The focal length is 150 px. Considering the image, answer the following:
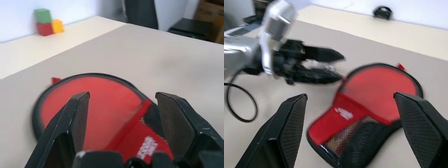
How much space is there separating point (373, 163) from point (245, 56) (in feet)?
0.870

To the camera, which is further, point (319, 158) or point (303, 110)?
point (319, 158)

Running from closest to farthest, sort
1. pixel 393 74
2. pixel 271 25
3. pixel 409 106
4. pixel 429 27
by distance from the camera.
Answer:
pixel 409 106 < pixel 271 25 < pixel 393 74 < pixel 429 27

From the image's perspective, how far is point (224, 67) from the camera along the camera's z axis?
0.764 ft

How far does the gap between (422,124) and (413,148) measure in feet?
0.057

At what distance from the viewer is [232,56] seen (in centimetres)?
23.0

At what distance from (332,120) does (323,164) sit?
0.249 ft

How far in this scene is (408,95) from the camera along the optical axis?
0.305 feet

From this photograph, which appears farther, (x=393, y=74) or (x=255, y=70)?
(x=393, y=74)

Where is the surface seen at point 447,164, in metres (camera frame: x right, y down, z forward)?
(0.047, 0.034, 0.061)

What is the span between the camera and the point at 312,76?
224 millimetres

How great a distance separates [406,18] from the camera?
570mm

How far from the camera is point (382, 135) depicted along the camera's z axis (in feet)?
0.842

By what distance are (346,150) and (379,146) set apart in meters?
0.058

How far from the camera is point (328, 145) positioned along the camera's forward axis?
0.250m

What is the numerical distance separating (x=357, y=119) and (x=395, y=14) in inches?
19.93

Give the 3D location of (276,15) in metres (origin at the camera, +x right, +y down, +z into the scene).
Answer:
(-0.077, -0.088, 0.188)

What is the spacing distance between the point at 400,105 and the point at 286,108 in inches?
2.84

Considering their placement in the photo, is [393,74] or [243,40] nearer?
[243,40]

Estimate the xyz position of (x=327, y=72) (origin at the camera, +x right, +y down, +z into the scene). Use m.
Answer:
(-0.013, -0.018, 0.228)

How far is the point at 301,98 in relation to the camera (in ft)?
0.304

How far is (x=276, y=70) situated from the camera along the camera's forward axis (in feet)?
0.741

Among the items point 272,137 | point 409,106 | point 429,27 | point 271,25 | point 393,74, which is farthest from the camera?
point 429,27
